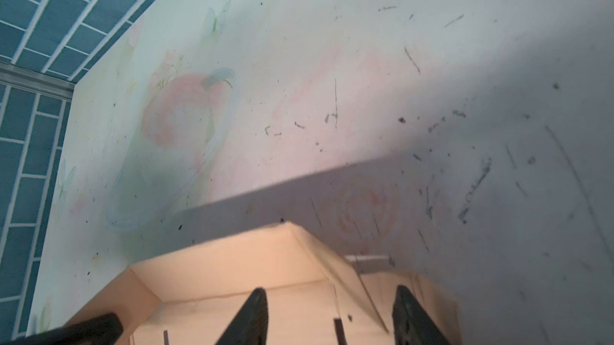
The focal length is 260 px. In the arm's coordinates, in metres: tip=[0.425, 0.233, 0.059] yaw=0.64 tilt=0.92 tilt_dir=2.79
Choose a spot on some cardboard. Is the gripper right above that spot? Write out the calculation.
Cardboard: pixel (181, 293)
Spot straight below the gripper: (372, 281)
Gap right in the picture ≈ -0.135 m
Gap up in the picture ≈ -0.017 m
Picture right, in the arm's axes = (cos(yaw), sin(yaw)) = (cos(0.64), sin(0.64)) = (0.802, 0.597)
Picture up, in the arm's axes = (-sin(yaw), cos(yaw)) = (-0.597, 0.802)
Move = gap right × picture right + gap up × picture up = -0.135 × (0.802, 0.597) + (-0.017) × (-0.597, 0.802) = (-0.098, -0.094) m
Target = tip + move = (0.425, 0.233) + (-0.098, -0.094) = (0.327, 0.139) m
Distance to move = √((-0.098)² + (-0.094)²) = 0.136 m
Lined up (within 0.02 m)? 0.136 ≥ 0.02, so no
